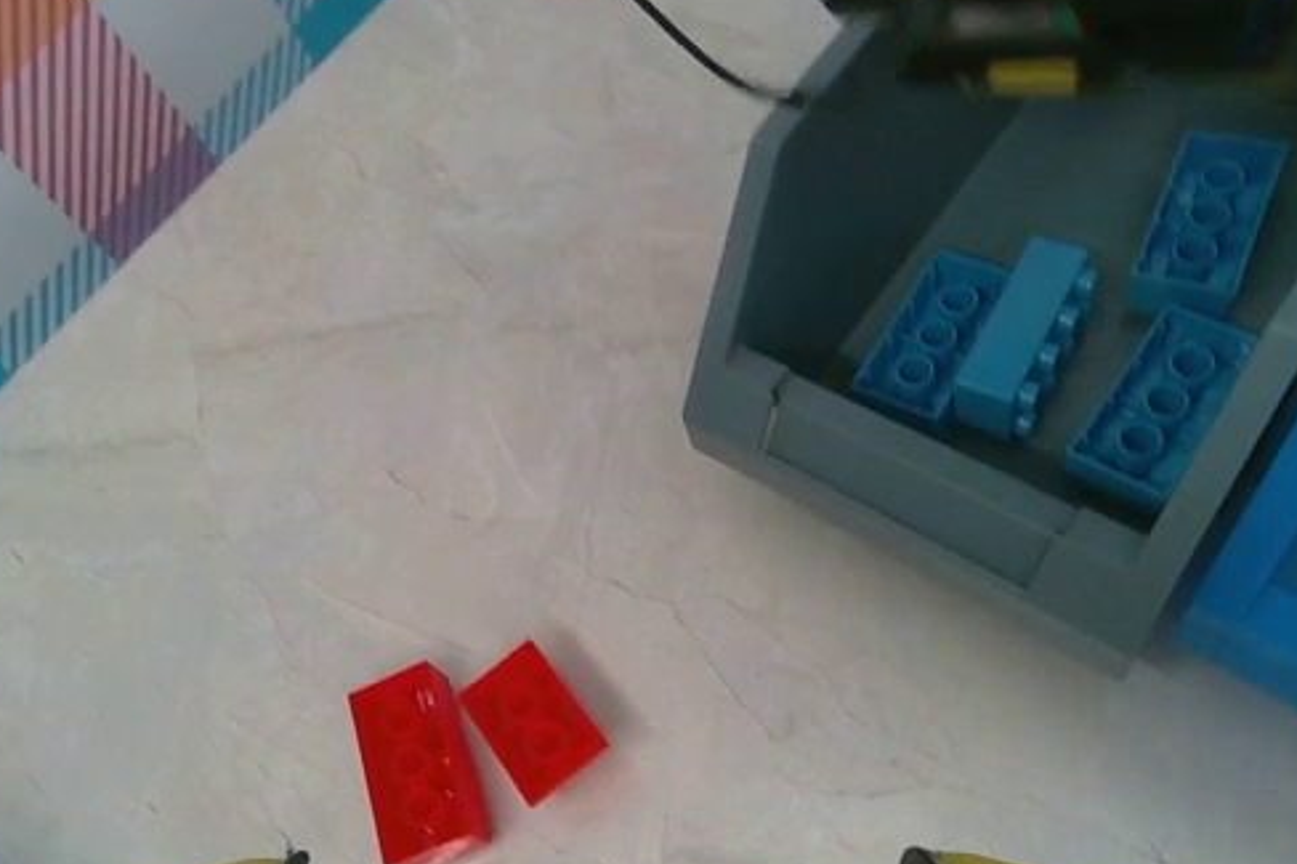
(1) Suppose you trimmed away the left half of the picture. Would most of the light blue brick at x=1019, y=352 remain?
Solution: Yes
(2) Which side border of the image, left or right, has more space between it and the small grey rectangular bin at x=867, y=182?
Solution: Left
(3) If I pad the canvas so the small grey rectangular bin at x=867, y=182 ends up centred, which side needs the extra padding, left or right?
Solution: Right
